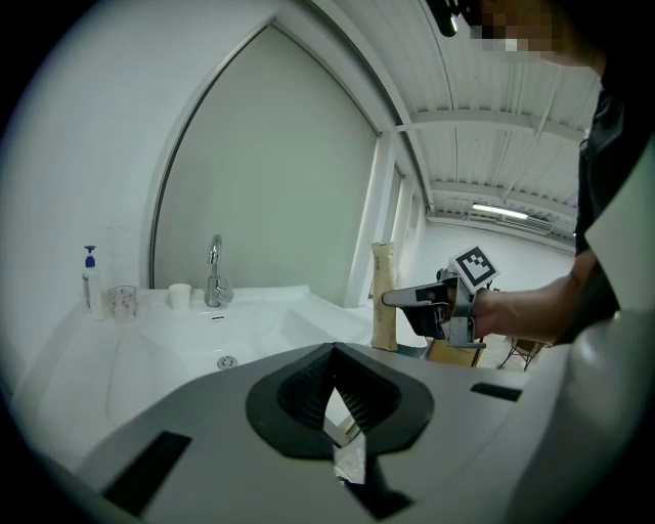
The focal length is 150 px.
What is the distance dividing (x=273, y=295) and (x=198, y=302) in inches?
13.14

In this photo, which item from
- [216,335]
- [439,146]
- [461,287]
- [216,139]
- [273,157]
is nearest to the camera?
[461,287]

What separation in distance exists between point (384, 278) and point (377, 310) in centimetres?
5.9

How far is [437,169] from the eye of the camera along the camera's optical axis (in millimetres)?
2167

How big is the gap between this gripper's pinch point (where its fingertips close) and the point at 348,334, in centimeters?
48.0

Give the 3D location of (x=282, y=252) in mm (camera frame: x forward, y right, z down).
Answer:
(941, -288, -72)

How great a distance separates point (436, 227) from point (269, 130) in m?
4.494

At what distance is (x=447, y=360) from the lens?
4.376 feet

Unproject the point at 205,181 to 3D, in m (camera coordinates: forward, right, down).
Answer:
(0.526, -0.545, -0.362)

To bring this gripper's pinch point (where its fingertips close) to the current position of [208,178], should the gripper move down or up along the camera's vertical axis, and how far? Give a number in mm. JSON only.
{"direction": "up", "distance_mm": 432}

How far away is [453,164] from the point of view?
185.4cm

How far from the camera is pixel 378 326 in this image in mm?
252

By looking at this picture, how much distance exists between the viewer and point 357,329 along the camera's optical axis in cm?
58.1

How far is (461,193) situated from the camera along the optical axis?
235.8 cm

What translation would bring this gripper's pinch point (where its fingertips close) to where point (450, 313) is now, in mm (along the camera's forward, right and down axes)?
(92, 184, 25)

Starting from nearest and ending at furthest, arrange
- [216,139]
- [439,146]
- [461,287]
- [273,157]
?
[461,287] < [216,139] < [273,157] < [439,146]

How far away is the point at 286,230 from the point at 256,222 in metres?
0.199

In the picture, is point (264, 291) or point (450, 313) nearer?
point (450, 313)

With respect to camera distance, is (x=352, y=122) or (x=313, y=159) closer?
(x=313, y=159)

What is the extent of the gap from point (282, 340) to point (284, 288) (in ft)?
0.896

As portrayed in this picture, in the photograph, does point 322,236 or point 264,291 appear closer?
point 264,291

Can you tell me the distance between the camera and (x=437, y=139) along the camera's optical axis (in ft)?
4.992

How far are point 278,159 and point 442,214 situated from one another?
14.838 feet

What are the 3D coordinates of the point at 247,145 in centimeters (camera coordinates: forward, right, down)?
(61.2, -41.1, -59.4)

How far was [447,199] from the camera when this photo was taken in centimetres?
295.5

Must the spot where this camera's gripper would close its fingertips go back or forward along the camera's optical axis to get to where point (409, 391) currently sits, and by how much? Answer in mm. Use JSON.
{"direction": "back", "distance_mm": 61}

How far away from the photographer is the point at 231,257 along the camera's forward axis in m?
0.704
